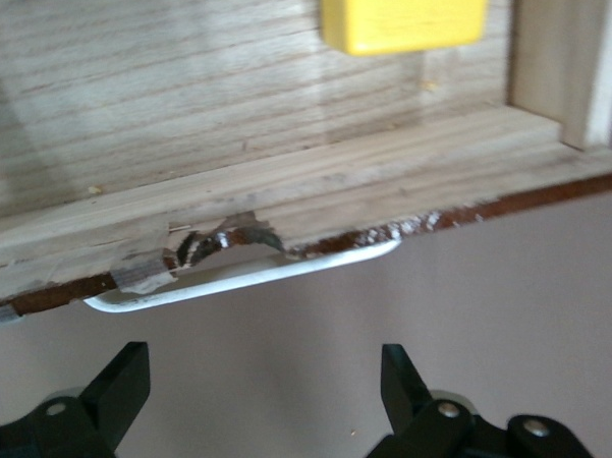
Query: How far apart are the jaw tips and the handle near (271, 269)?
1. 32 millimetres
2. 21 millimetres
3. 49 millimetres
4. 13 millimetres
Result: 3.
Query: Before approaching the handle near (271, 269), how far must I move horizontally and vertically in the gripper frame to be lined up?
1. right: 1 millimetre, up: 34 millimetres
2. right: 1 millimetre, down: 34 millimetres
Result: 1.
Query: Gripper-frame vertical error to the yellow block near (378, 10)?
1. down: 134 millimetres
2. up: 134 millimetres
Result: 2.
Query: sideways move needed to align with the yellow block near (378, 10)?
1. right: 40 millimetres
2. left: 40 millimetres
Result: 1.
